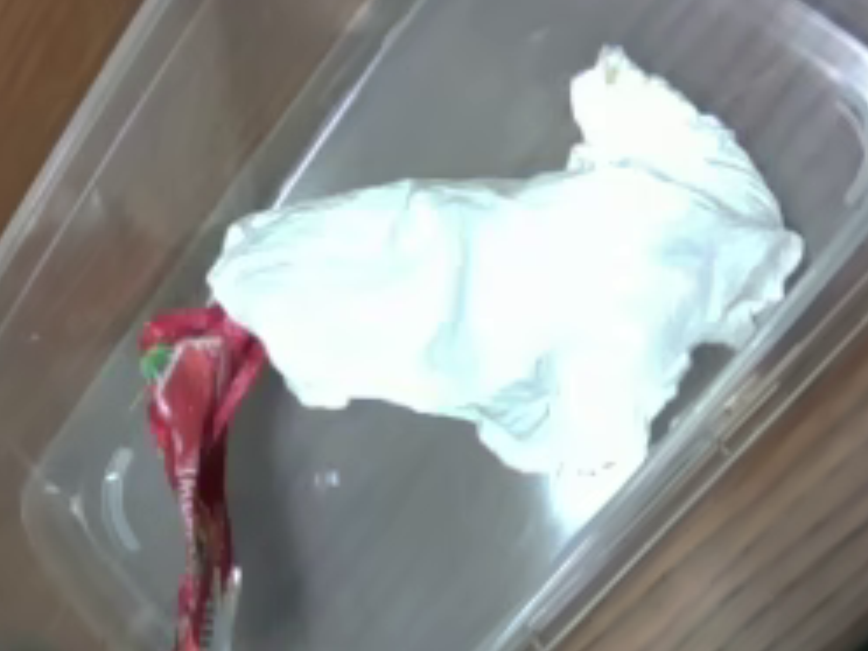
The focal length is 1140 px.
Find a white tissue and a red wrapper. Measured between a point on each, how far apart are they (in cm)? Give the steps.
White tissue: at (502, 306), depth ≈ 33.7 cm
Red wrapper: at (197, 348), depth ≈ 39.8 cm
Difference across the image ≈ 9.7 cm
Depth difference = 39.8 - 33.7 = 6.1 cm
Distance = √(difference across the image² + depth difference²) = √(9.7² + 6.1²) = 11.5 cm
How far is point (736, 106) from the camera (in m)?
0.339
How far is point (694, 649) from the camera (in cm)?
35.4
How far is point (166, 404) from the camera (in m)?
0.394
